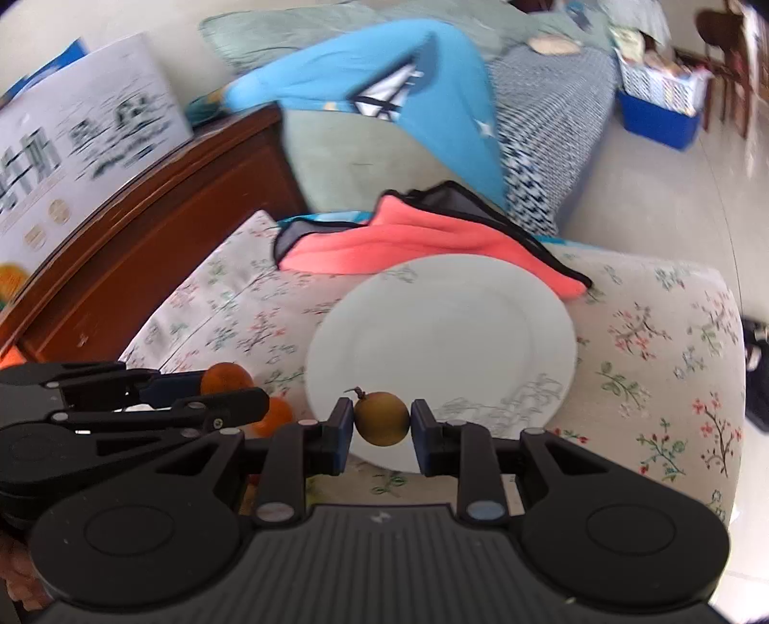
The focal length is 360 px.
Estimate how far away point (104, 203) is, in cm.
32.0
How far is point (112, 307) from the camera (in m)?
0.34
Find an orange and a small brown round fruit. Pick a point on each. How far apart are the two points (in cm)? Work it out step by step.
Orange: at (226, 377), depth: about 18.3 cm
Small brown round fruit: at (382, 419), depth: about 13.6 cm
Offset across the image: about 8.6 cm
Depth offset = 18.3 - 13.6 = 4.7 cm
Total distance = sqrt(offset across the image^2 + depth offset^2) = sqrt(8.6^2 + 4.7^2) = 9.8 cm
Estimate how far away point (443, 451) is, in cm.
9.4
